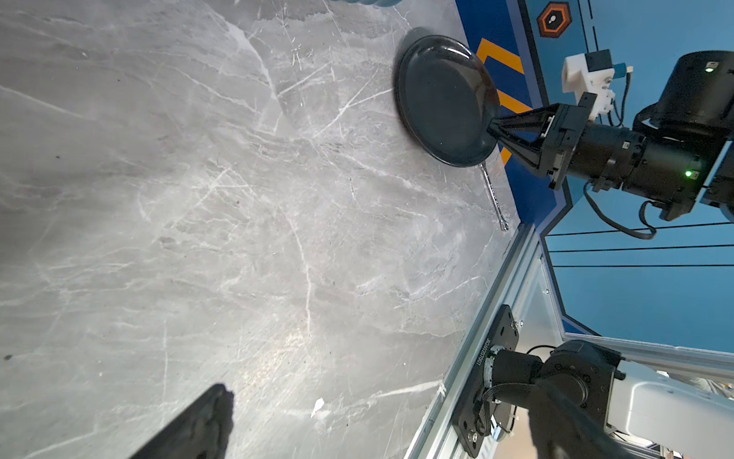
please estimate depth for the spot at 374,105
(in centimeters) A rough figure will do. Around 31cm.
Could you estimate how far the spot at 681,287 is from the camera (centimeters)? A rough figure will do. Around 52cm.
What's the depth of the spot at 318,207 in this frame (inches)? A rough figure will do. Around 10in.
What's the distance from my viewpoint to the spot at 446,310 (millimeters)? Around 376mm.
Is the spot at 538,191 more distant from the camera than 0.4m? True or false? True.
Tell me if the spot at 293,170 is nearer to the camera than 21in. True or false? True.
